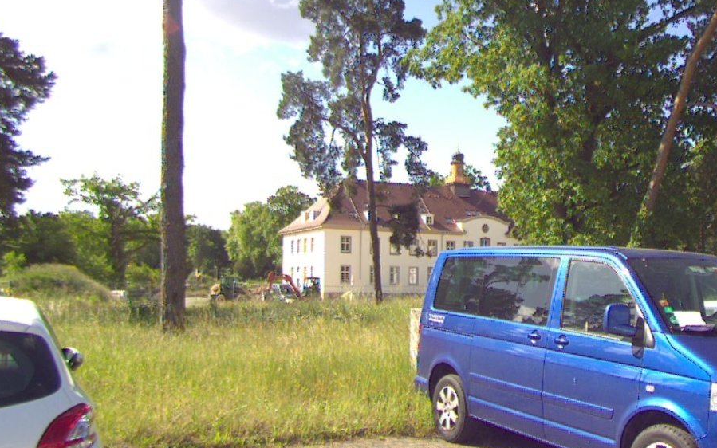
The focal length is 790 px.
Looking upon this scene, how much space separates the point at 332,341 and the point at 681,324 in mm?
5581

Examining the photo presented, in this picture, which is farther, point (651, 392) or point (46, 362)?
point (651, 392)

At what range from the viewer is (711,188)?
34.2m

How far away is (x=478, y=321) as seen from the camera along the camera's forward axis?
7.37m

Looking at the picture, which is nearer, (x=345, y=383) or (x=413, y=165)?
(x=345, y=383)

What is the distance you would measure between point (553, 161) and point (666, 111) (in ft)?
19.0

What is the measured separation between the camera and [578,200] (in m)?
38.7

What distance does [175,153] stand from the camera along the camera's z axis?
16799mm

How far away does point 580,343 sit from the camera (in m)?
5.95

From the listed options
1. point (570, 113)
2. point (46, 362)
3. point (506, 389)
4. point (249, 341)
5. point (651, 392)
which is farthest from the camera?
point (570, 113)

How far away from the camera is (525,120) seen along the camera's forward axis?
121ft

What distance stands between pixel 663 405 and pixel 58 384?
374cm

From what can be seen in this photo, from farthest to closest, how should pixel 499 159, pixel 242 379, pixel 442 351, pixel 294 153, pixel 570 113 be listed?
pixel 294 153, pixel 499 159, pixel 570 113, pixel 242 379, pixel 442 351

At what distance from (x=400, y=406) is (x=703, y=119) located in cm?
3421

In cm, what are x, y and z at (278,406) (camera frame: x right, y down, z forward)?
(-82, 184, 830)

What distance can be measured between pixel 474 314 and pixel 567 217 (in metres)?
32.1

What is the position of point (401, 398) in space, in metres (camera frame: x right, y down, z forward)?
(0.48, 1.86, 8.60)

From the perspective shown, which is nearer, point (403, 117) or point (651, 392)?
point (651, 392)

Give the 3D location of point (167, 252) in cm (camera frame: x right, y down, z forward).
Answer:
(-381, 58, 1655)

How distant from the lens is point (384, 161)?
2091 inches

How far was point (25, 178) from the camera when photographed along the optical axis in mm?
44188

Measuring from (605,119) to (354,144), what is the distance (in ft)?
59.5

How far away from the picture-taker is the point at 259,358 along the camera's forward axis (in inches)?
402
